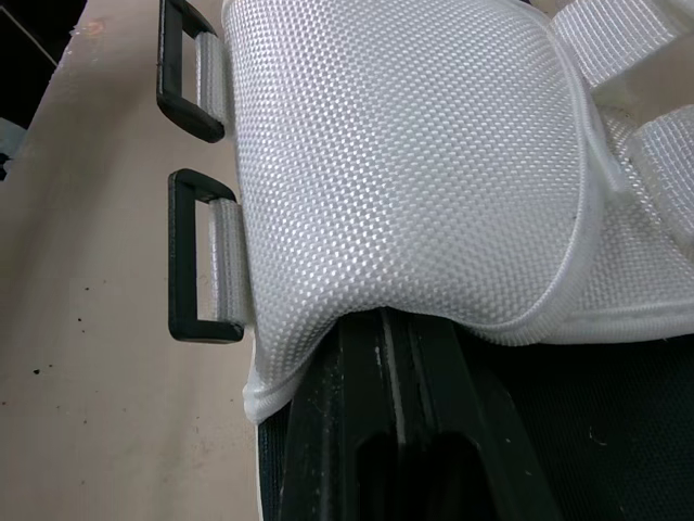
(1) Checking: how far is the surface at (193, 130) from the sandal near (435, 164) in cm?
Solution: 6.0cm.
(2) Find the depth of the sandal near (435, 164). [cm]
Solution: 7.4cm.
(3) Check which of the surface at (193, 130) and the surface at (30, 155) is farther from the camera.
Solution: The surface at (30, 155).
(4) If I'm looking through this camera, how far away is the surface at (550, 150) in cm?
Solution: 8.2cm.
